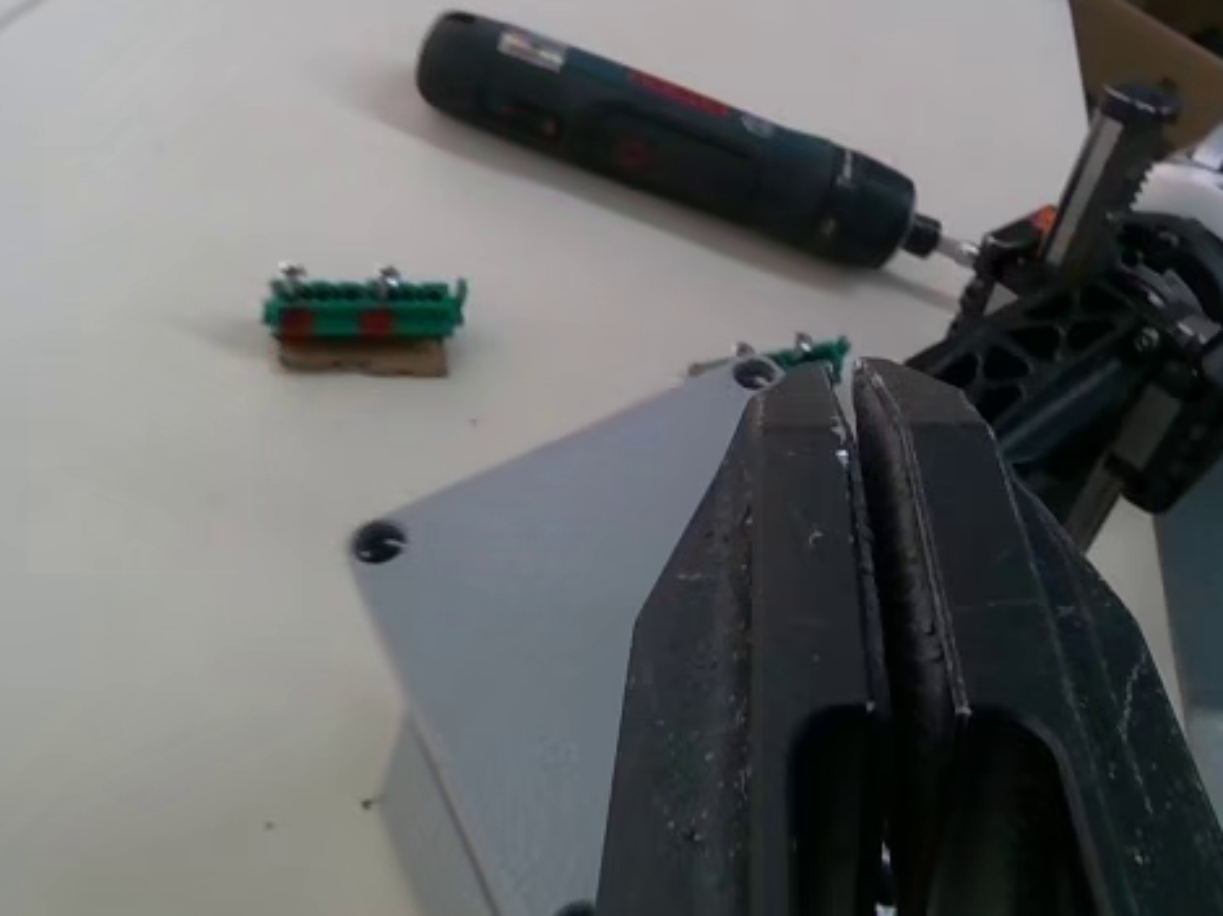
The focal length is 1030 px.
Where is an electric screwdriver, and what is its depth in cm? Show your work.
Position in the image: (618, 121)
Edges: (676, 200), (714, 100)
Apparent size = √((714 - 676)² + (200 - 100)²) = 107 px
Actual size ≈ 3.5 cm
Distance = focal length · actual size / apparent size = 1030 · 3.5 / 107 = 33.7 cm
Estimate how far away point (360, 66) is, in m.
0.33
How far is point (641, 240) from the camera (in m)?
0.33
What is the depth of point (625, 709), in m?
0.06
